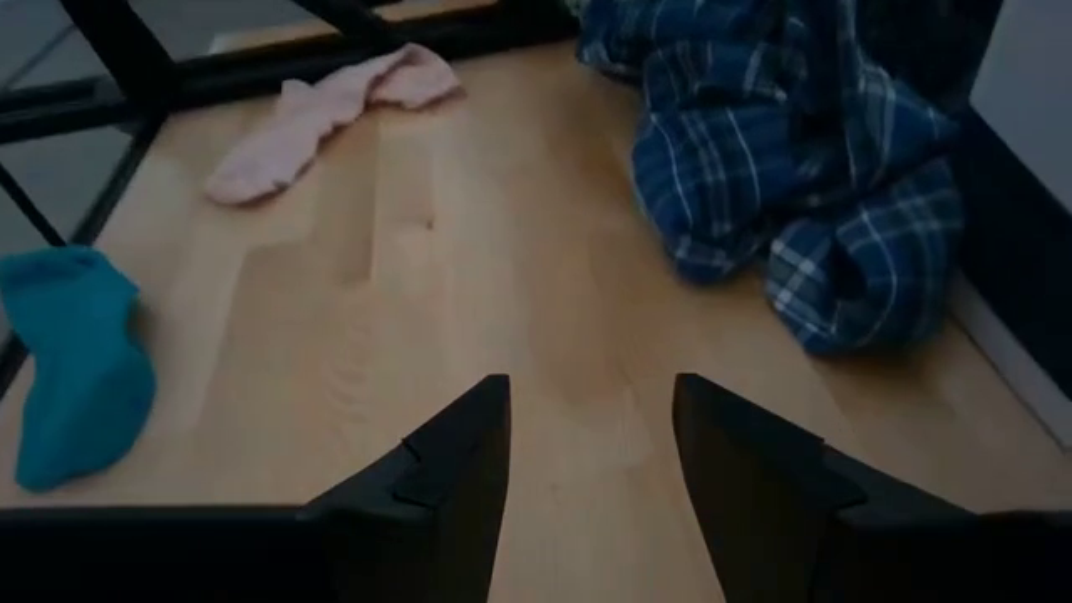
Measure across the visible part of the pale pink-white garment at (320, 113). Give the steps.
Actual span ≈ 21.6 cm
Endpoints: (208, 179), (432, 50)
Span in the image = √((432 − 208)² + (179 − 50)²) = 258 px
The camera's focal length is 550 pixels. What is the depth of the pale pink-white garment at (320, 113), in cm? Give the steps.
Depth = focal length × actual span ÷ span in the image = 550 × 21.6 ÷ 258 = 46.0 cm
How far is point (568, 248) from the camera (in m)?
0.33
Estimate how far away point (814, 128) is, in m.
0.27
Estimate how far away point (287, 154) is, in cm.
42.2
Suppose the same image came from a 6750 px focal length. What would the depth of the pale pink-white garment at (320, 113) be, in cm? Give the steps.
Depth = focal length × actual span ÷ span in the image = 6750 × 21.6 ÷ 258 = 565.1 cm
